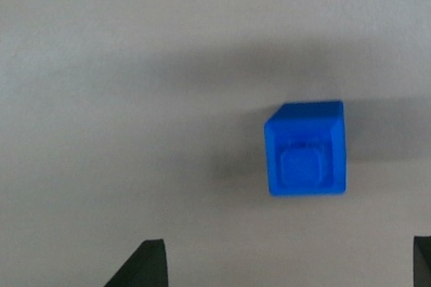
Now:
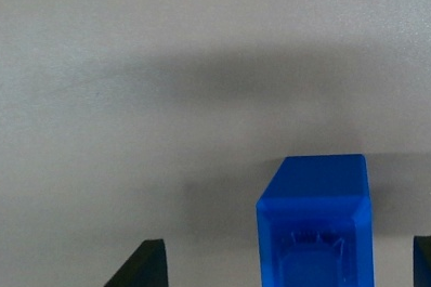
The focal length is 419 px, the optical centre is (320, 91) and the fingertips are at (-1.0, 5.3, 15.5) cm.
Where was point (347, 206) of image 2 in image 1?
[326, 124]
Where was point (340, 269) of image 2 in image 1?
[321, 166]
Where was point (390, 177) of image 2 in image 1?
[361, 116]
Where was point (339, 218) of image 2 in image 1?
[321, 133]
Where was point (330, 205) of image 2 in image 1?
[315, 124]
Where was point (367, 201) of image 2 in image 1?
[341, 122]
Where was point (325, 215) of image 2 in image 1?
[312, 131]
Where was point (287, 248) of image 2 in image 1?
[285, 148]
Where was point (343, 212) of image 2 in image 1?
[324, 129]
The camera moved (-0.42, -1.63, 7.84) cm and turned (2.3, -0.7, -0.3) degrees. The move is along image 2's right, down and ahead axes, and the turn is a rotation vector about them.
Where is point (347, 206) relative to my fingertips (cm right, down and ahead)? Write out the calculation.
In image 1: (326, 124)
Lens distortion: small
With the camera's turn undone = (326, 124) rotated by (-2.3, 0.7, 0.3) degrees = (331, 141)
Disparity in y = 141 - 206 = -65 px
Pixels from centre = 141 - 91 = 50 px
Depth = (focal length * move down - pixels from centre * move ahead) / disparity = (419 * (-1.63) - 50 * 7.84) / (-65) = (-682.97 - 392) / (-65) = -1074.97 / (-65) = 16.5 cm
Right of the camera = (x - centre x) * depth / focal length = (347 - 320) * 16.5 / 419 = 1.1 cm
Down from the camera = (y - centre y) * depth / focal length = (206 - 91) * 16.5 / 419 = 4.5 cm
From the fingertips = (right, down, depth) - fingertips = (1.1, 4.5, 16.5) - (-1.0, 5.3, 15.5) = (2.1, -0.8, 1.0) cm
Between the fingers? maybe
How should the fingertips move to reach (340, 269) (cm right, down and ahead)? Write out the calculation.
In image 1: (321, 166)
Lens distortion: small
With the camera's turn undone = (321, 166) rotated by (-2.3, 0.7, 0.3) degrees = (326, 184)
Disparity in y = 184 - 269 = -85 px
Pixels from centre = 184 - 91 = 93 px
Depth = (focal length * move down - pixels from centre * move ahead) / disparity = (419 * (-1.63) - 93 * 7.84) / (-85) = (-682.97 - 729.12) / (-85) = -1412.09 / (-85) = 16.6 cm
Right of the camera = (x - centre x) * depth / focal length = (340 - 320) * 16.6 / 419 = 0.8 cm
Down from the camera = (y - centre y) * depth / focal length = (269 - 91) * 16.6 / 419 = 7.1 cm
From the fingertips = (right, down, depth) - fingertips = (0.8, 7.1, 16.6) - (-1.0, 5.3, 15.5) = (1.8, 1.8, 1.1) cm
Between the fingers? no
